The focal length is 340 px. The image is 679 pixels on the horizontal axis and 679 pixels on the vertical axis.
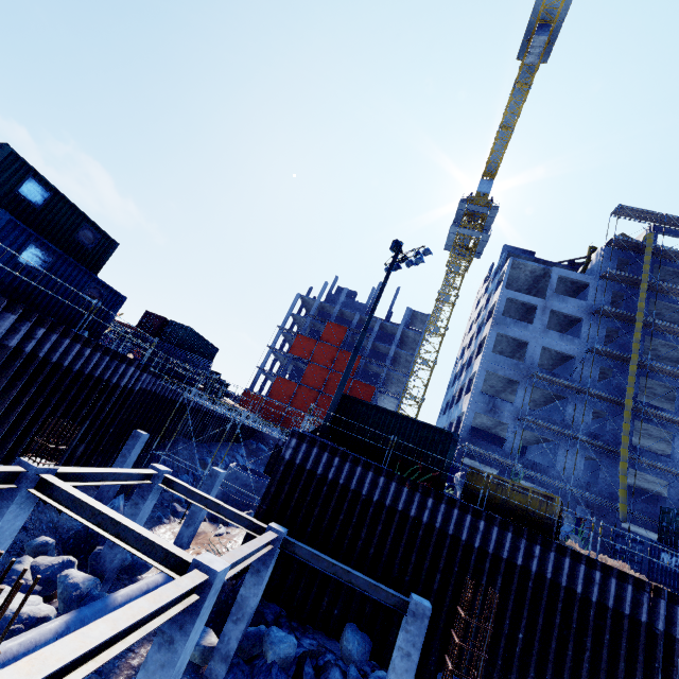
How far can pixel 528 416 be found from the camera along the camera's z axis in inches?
1075

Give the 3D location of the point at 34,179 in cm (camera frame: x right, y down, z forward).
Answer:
(-1256, -657, 1398)

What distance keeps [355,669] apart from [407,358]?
1984 inches

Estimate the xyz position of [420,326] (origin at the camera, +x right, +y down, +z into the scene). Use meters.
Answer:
(17.68, -2.89, 73.94)

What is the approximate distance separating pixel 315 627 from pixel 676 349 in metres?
38.3

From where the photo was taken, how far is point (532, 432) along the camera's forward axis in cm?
2850

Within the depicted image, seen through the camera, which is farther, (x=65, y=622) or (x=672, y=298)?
(x=672, y=298)

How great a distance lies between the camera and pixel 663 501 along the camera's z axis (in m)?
31.8

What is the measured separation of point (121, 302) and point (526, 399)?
30.7 metres

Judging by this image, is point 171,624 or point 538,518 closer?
point 171,624

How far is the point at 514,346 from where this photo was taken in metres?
34.2

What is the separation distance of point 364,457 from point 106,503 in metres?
13.5

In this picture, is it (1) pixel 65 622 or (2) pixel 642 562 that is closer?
(1) pixel 65 622

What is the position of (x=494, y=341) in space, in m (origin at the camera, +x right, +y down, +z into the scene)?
(15.92, 0.16, 34.78)

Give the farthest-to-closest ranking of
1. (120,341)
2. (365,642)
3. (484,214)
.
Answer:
(484,214)
(120,341)
(365,642)

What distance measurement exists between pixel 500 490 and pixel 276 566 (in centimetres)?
991

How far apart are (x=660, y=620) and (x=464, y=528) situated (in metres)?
6.54

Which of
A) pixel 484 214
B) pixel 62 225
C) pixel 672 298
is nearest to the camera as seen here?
pixel 62 225

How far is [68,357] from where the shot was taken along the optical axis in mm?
12578

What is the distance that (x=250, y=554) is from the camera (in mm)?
9391

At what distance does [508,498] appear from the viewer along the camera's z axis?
48.0 ft

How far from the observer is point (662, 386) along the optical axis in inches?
1191

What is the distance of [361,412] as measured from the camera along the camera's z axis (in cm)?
1652
